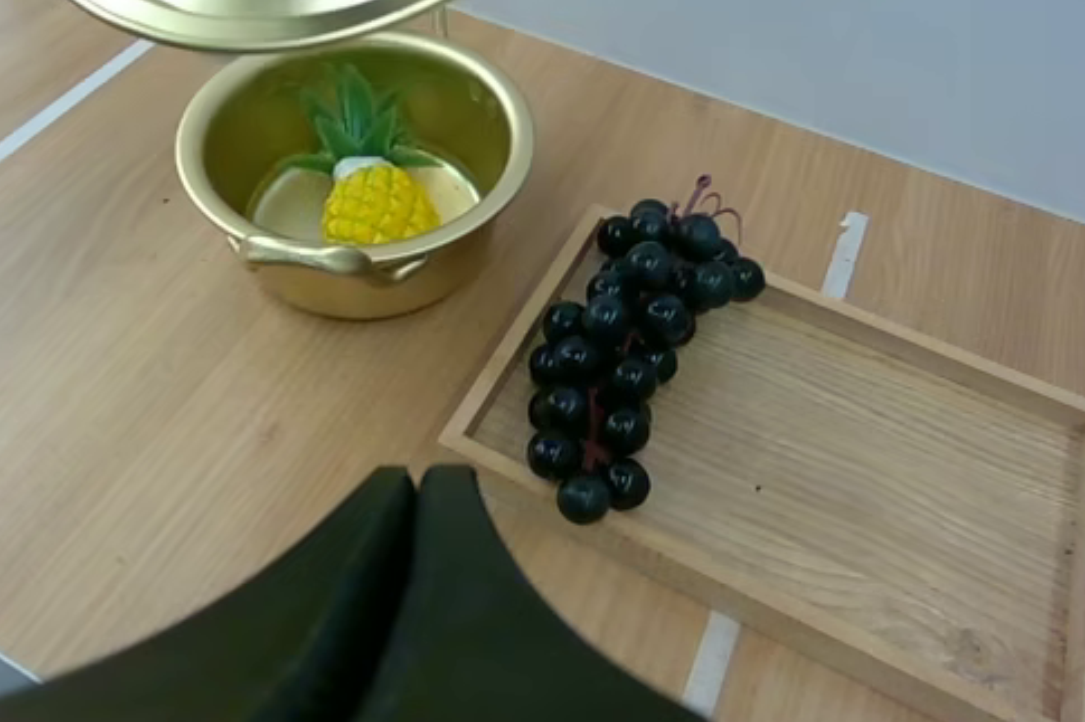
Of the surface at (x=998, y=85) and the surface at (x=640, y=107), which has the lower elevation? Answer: the surface at (x=640, y=107)
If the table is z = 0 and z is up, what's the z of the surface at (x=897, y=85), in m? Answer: approx. 0.048 meters
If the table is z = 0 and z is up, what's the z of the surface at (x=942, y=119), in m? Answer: approx. 0.036 meters
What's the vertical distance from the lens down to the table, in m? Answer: approx. 0.347 meters
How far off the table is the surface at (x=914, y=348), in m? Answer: approx. 0.021 meters
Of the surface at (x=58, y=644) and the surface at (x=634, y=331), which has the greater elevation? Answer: the surface at (x=634, y=331)
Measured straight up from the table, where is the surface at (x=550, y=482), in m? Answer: approx. 0.026 meters
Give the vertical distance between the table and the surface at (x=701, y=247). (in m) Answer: approx. 0.064 meters
